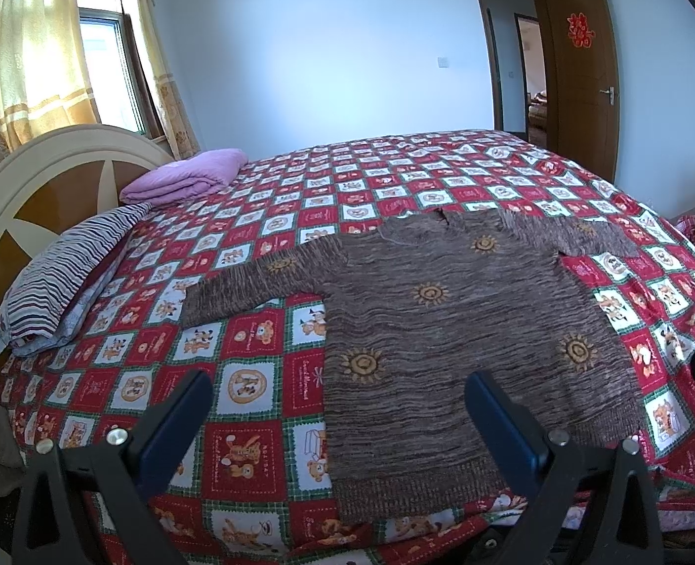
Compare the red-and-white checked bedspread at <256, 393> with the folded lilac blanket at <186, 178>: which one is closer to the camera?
the red-and-white checked bedspread

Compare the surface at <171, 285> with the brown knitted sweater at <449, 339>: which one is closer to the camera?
the brown knitted sweater at <449, 339>

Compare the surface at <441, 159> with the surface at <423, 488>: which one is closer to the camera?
the surface at <423, 488>

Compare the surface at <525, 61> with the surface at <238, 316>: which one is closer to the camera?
the surface at <238, 316>

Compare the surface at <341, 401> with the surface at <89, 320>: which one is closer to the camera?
the surface at <341, 401>

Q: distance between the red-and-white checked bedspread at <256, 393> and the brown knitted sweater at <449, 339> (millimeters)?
239 mm

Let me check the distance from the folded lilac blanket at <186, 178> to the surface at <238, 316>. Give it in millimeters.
890 mm

